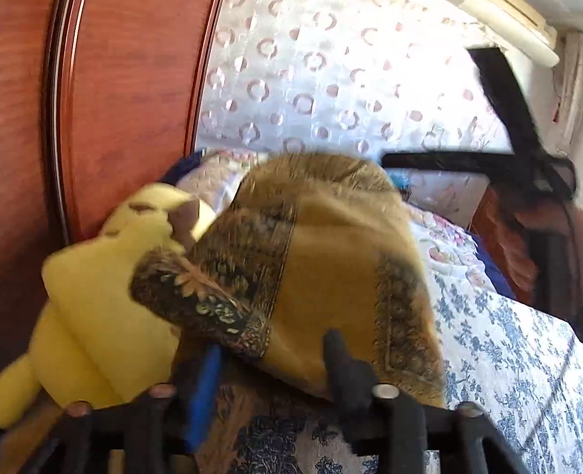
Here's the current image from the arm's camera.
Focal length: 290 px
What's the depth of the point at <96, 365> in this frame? It's 0.225 metres away.
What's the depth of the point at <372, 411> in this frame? Maybe 0.069 metres.
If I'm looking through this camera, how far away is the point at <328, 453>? Somewhere near 0.136 metres.
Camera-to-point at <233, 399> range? The point at <233, 399> sits about 0.152 metres away.
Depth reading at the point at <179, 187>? I'd say 0.903 metres.
